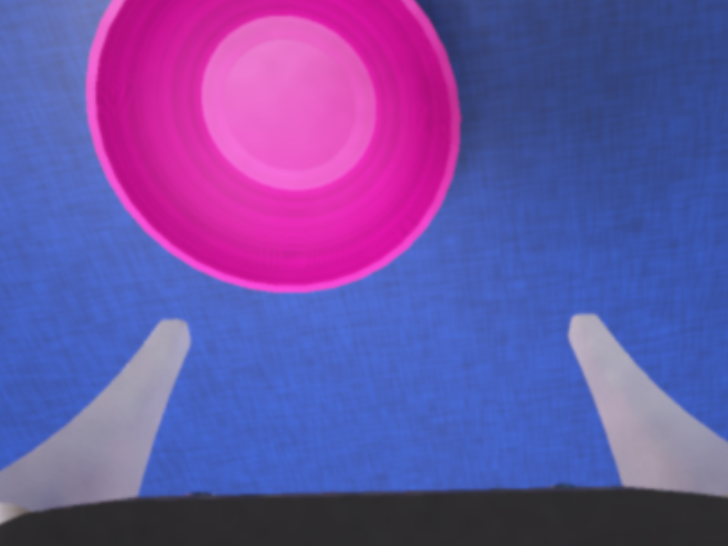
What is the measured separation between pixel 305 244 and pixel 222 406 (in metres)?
0.12

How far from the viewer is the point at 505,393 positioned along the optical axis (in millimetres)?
341

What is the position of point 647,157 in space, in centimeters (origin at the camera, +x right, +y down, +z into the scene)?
(12.5, -5.1, 27.6)

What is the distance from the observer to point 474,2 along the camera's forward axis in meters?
0.25

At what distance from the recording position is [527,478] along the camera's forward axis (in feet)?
1.22

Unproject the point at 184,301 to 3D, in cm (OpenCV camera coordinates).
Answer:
(-8.7, 1.4, 32.0)

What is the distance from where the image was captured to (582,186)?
284 millimetres

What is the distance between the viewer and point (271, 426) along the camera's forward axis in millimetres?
357

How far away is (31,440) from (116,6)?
10.05 inches

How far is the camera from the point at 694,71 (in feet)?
0.85

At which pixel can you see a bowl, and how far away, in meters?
(273,107), 0.268 meters

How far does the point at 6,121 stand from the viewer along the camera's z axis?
0.918 ft

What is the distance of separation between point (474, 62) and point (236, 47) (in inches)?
3.74

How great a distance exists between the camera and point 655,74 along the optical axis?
0.26m
